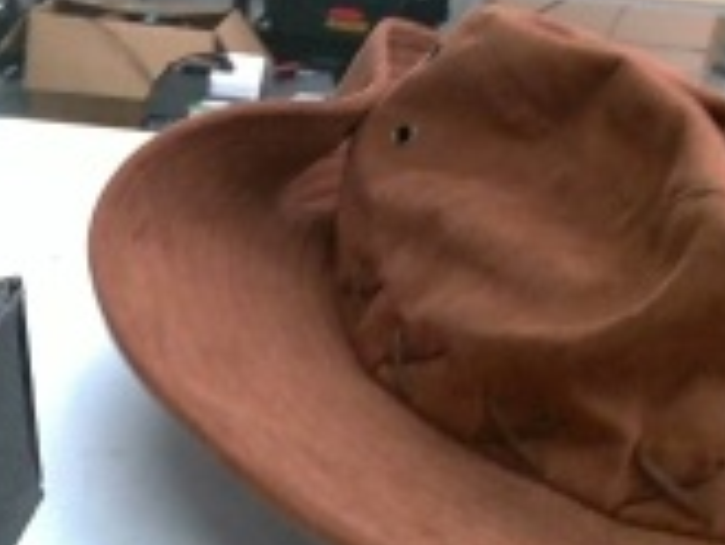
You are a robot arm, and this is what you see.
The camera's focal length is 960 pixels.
Prompt: Distance of the hat at (599, 336) from the lens? (in inches)
Response: From where the picture was taken, the hat at (599, 336) is about 8.4in away.

Prompt: Which lies at the greater depth: point (551, 437) or point (476, 195)?
Response: Looking at point (551, 437) and point (476, 195), the one further back is point (476, 195).

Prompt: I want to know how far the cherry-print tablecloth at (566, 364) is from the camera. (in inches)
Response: I can't tell, because I don't see any cherry-print tablecloth.

